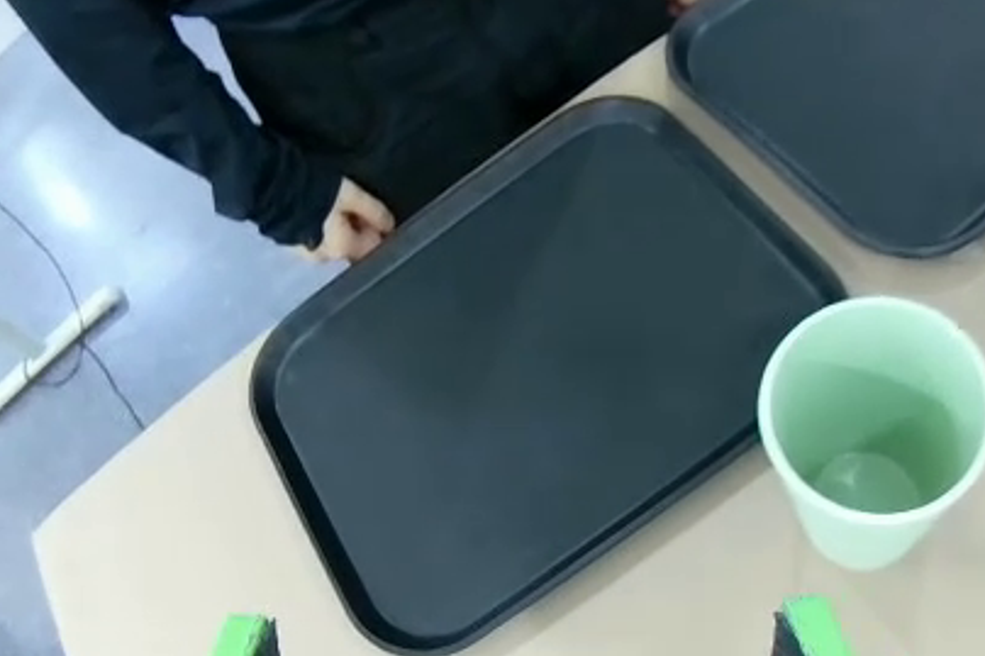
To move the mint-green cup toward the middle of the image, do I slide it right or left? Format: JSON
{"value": "left"}
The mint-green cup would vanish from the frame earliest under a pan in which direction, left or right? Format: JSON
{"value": "left"}
